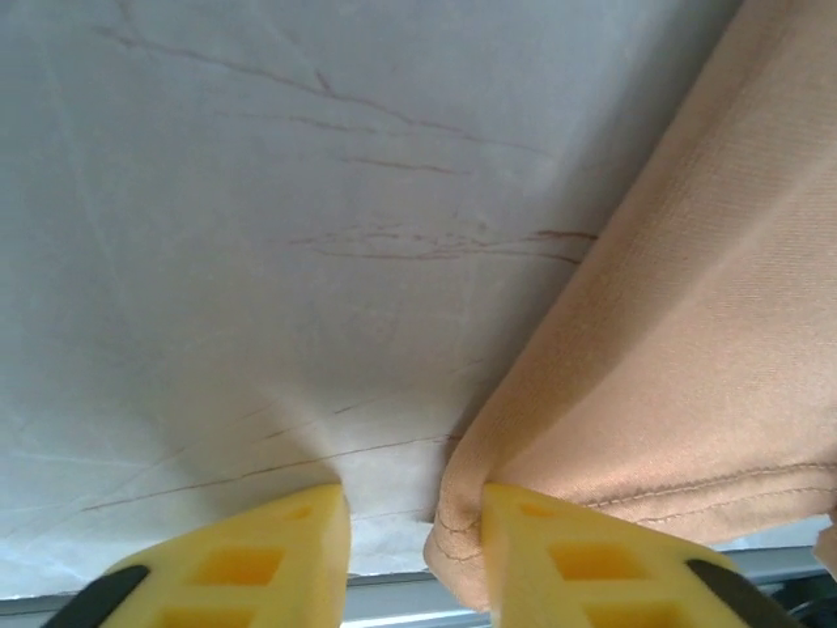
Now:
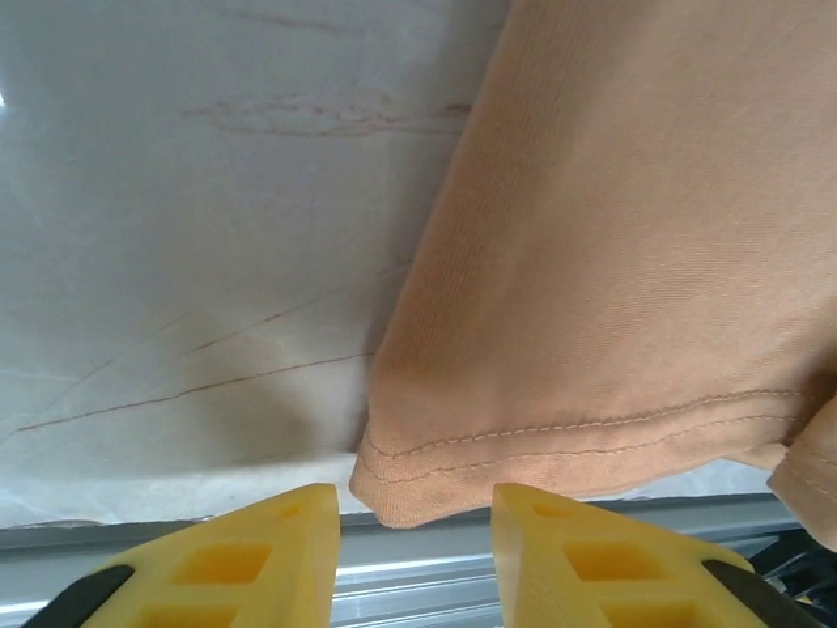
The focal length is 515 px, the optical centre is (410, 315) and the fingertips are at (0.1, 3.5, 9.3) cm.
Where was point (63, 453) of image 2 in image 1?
[121, 529]
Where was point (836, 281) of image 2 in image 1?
out of view
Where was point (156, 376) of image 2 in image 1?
[223, 461]
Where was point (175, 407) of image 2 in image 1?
[238, 487]
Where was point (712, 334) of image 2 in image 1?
[768, 416]
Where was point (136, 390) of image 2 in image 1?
[202, 473]
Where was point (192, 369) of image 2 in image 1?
[260, 454]
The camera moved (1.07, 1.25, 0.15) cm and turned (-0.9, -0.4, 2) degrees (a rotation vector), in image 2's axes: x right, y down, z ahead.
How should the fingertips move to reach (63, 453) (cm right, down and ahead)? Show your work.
Same point in image 1: (121, 529)
Lens distortion: small
Corrected for the turn = (121, 529) rotated by (0.9, 0.4, -2) degrees = (135, 529)
Shift in y = 529 - 453 = 76 px
Pixels from centre = 529 - 315 = 214 px
Depth = (focal length * move down - pixels from centre * move ahead) / shift = (515 * 1.25 - 214 * 0.15) / 76 = (643.75 - 32.1) / 76 = 611.65 / 76 = 8.0 cm
Right of the camera = (x - centre x) * depth / focal length = (63 - 410) * 8.0 / 515 = -5.4 cm
Down from the camera = (y - centre y) * depth / focal length = (453 - 315) * 8.0 / 515 = 2.1 cm
Offset = (right, down, depth) - fingertips = (-5.4, 2.1, 8.0) - (0.1, 3.5, 9.3) = (-5.5, -1.4, -1.3) cm
Is that point where the fingertips would close? no
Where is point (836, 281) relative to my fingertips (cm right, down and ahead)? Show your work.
Same point in image 1: out of view, so can't triangulate
Estimated depth ~ 10.1 cm
Right of the camera = (x - centre x) * depth / focal length = (836 - 410) * 10.1 / 515 = 8.4 cm
Down from the camera = (y - centre y) * depth / focal length = (281 - 315) * 10.1 / 515 = -0.7 cm
Offset = (right, down, depth) - fingertips = (8.4, -0.7, 10.1) - (0.1, 3.5, 9.3) = (8.3, -4.2, 0.8) cm
Is that point where the fingertips would close? no
